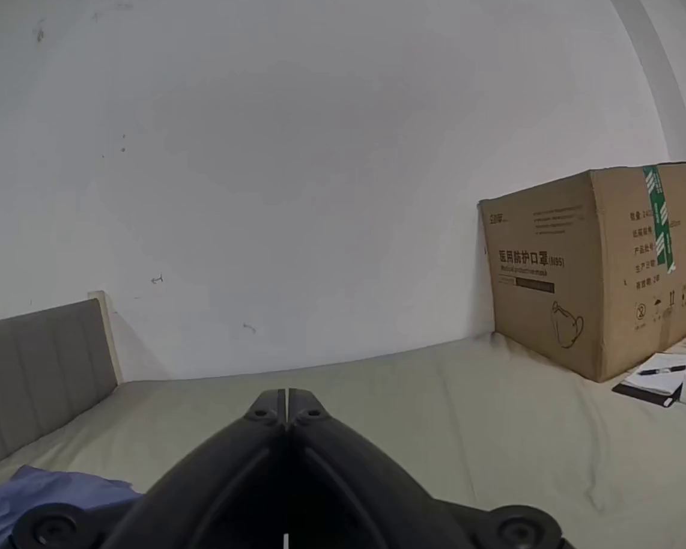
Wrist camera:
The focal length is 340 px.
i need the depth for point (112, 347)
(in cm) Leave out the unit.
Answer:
114.6
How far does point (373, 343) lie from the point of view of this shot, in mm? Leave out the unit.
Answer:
1252
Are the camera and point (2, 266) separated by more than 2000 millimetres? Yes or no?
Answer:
No
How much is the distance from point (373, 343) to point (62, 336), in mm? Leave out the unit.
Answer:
1094
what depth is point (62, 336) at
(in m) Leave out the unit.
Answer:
0.847
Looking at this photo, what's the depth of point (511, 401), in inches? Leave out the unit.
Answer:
28.0
